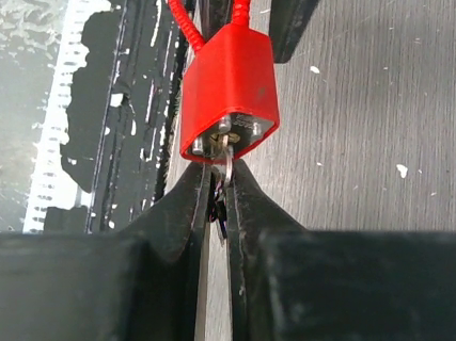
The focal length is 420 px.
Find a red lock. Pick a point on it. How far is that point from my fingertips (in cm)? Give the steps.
Where the fingertips would meet: at (218, 165), depth ≈ 14.9 cm
Red lock: at (229, 79), depth ≈ 11.2 cm
Ahead = object depth − fingertip depth = 11.2 − 14.9 = -3.7 cm
Right of the fingertips ≈ 0.3 cm
Down from the fingertips ≈ -2.7 cm
Distance = √(ahead² + right² + down²) = √((-3.7)² + 0.3² + (-2.7)²) = 4.6 cm
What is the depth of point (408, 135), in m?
0.33
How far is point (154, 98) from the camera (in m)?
0.39
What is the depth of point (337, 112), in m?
0.34
